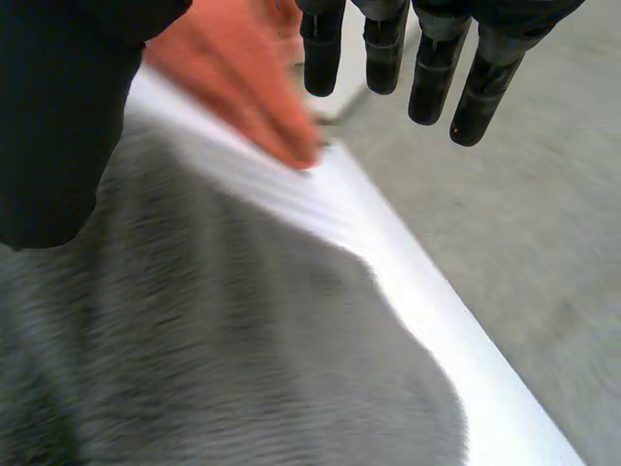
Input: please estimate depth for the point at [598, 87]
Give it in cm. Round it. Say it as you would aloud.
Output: fifty-seven centimetres
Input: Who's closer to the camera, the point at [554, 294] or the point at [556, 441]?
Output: the point at [556, 441]
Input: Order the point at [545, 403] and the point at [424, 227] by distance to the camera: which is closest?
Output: the point at [545, 403]
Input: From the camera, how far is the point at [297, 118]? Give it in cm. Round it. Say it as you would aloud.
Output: forty-three centimetres
